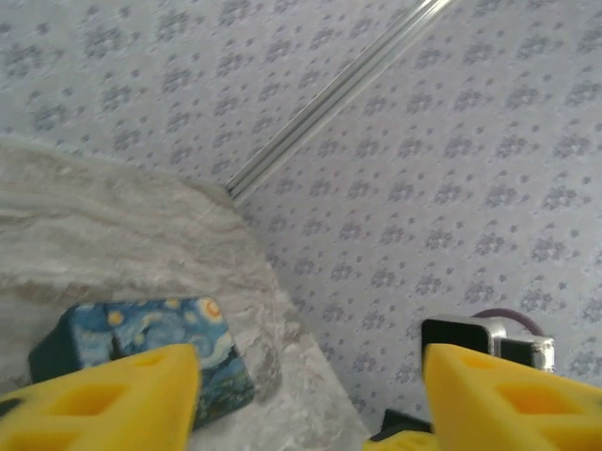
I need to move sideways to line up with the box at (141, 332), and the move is 15.4 centimeters left.
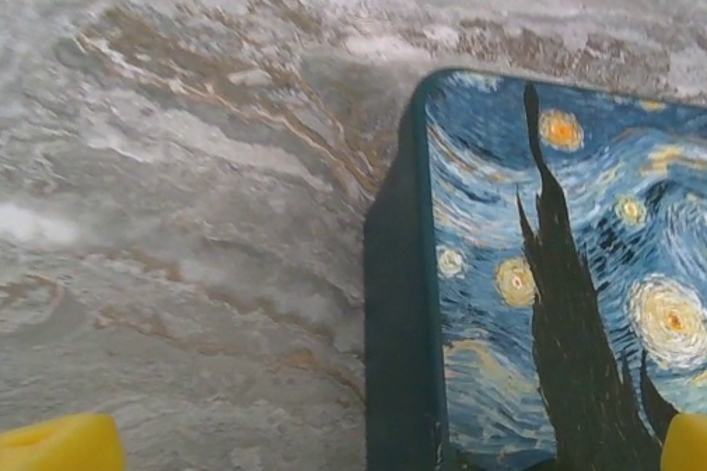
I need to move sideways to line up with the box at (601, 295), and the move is 4.9 centimeters right.
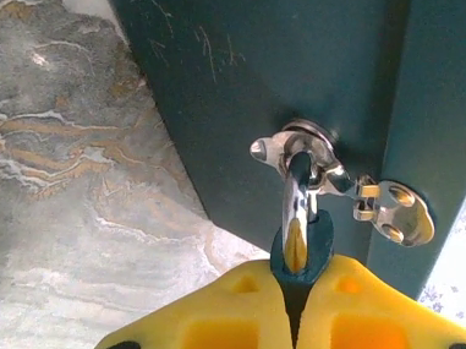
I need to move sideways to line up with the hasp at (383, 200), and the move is 1.8 centimeters right.
